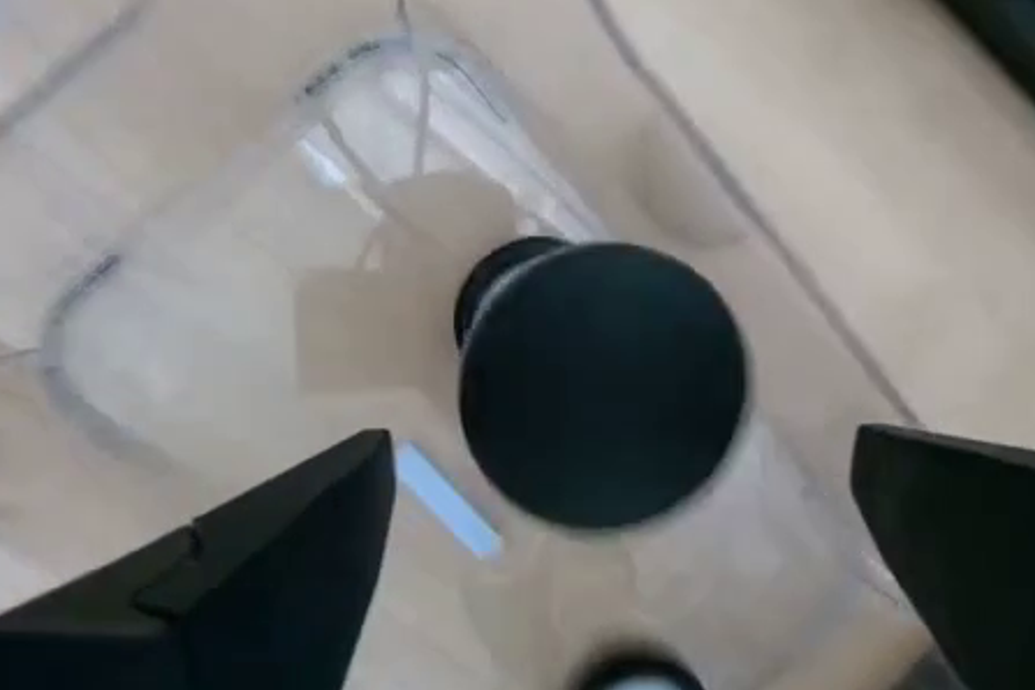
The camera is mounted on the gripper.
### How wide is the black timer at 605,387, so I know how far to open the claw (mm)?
Roughly 45 mm.

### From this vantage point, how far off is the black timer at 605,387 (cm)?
Depth: 11.7 cm.

